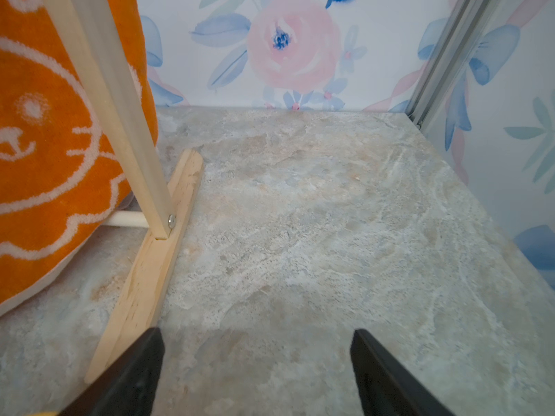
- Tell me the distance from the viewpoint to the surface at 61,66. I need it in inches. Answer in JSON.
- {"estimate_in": 5.8}
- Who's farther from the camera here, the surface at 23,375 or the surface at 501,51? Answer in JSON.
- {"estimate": "surface at 501,51"}
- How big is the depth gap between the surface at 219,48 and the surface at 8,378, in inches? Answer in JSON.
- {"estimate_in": 8.4}
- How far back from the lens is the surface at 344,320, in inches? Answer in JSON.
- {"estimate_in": 7.3}
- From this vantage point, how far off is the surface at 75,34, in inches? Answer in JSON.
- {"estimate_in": 3.8}
